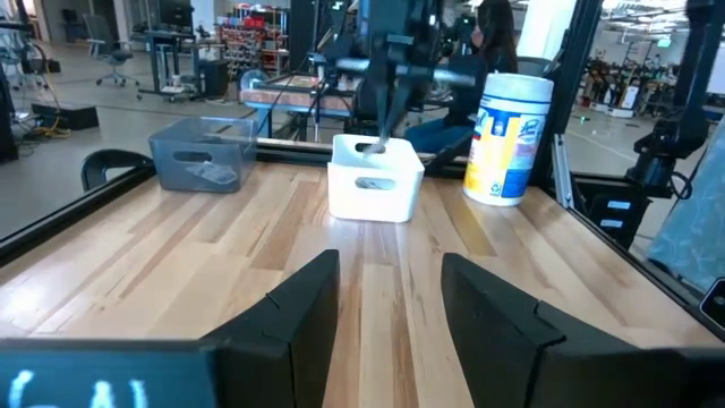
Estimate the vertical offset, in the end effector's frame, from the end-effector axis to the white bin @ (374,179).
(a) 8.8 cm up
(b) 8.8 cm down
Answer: b
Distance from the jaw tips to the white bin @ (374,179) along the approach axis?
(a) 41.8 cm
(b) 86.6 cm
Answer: a
